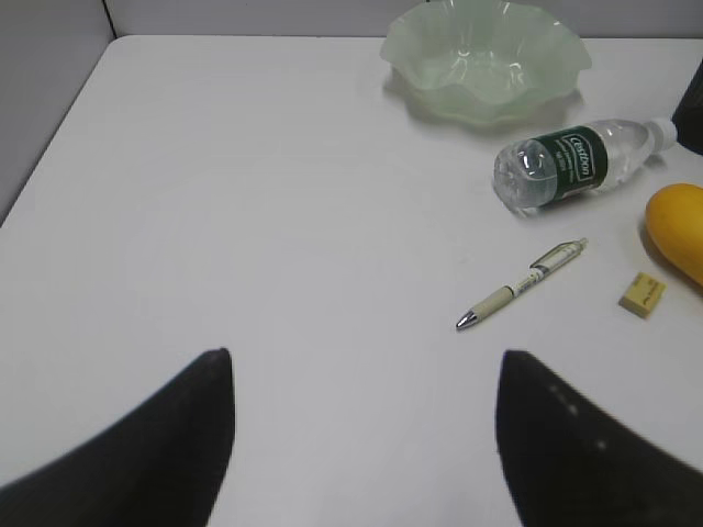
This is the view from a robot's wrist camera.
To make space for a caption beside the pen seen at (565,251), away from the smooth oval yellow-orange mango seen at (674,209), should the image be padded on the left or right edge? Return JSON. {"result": "left"}
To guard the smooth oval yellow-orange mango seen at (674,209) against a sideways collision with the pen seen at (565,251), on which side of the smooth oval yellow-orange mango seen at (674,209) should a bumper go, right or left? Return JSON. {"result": "left"}
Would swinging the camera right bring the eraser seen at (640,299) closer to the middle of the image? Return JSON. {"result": "yes"}
